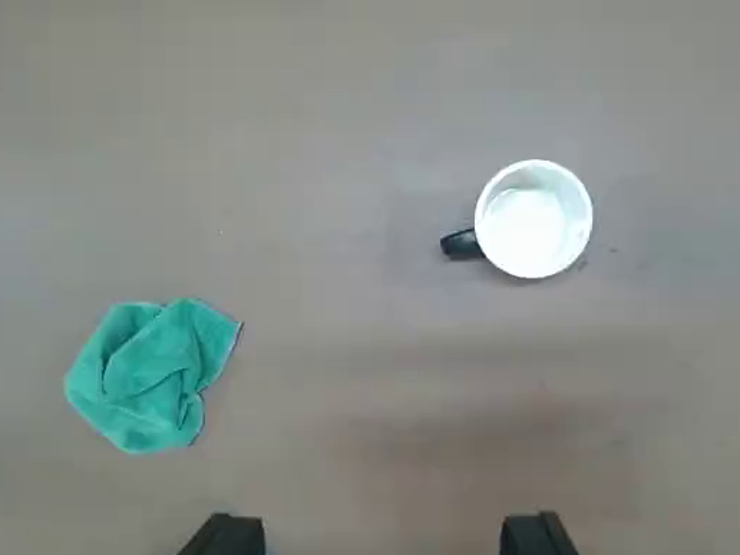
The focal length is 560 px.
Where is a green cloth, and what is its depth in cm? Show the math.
Position in the image: (135, 380)
Endpoints: (112, 441), (188, 300)
Apparent size = sqrt((188 - 112)^2 + (441 - 300)^2) = 160 px
Physical size: about 16.1 cm
Distance = focal length * physical size / apparent size = 560 * 16.1 / 160 = 56.4 cm
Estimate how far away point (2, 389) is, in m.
0.589
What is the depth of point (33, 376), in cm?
58.5
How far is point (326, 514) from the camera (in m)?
0.593
